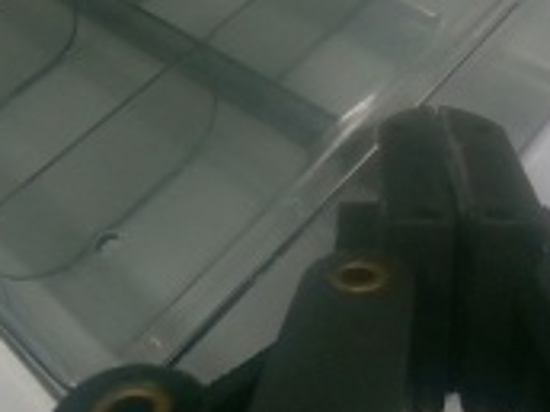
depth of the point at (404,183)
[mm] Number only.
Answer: 84
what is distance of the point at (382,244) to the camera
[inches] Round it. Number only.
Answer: 3
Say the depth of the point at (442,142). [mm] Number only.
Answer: 94
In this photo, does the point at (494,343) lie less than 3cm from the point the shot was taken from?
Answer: No
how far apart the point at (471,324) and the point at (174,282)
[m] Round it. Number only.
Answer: 0.08
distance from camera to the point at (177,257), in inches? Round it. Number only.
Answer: 6
